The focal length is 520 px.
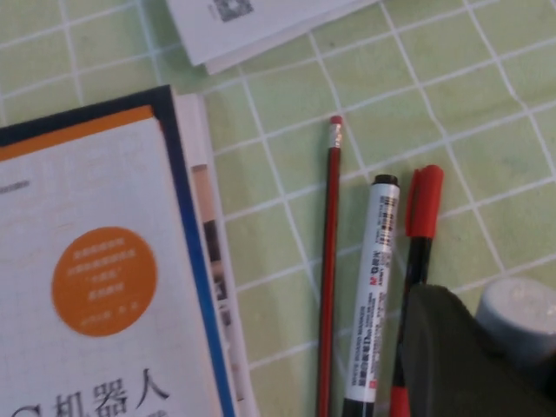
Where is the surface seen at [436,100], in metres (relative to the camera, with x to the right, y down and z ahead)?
(0.094, -0.067, 0.306)

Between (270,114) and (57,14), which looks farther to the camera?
(57,14)

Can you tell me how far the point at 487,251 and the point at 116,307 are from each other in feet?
0.62

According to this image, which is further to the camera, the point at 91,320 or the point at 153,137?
the point at 153,137

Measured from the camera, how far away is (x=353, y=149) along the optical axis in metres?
0.30

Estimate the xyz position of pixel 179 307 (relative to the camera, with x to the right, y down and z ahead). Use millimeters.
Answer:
(-44, 43, 247)

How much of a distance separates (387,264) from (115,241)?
136 millimetres

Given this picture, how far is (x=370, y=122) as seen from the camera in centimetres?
30.5

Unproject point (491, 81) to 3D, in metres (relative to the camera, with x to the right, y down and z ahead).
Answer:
(0.126, -0.078, 0.307)

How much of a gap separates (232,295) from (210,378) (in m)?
0.05

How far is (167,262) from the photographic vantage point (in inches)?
9.96

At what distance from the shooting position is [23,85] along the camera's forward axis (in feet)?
1.08

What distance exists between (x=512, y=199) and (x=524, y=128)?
4.3cm

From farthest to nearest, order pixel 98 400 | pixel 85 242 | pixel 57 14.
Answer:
pixel 57 14 → pixel 85 242 → pixel 98 400

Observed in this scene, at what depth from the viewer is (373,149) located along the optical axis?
11.80 inches

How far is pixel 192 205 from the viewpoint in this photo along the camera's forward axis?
0.896 ft

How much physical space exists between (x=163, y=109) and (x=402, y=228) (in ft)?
0.48

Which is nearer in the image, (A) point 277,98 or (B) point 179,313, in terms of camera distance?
(B) point 179,313

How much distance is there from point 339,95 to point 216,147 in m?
0.08

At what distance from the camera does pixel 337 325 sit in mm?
274

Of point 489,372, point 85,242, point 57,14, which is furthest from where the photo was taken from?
point 57,14

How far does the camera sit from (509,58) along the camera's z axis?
1.018 ft

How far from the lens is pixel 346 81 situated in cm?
31.4
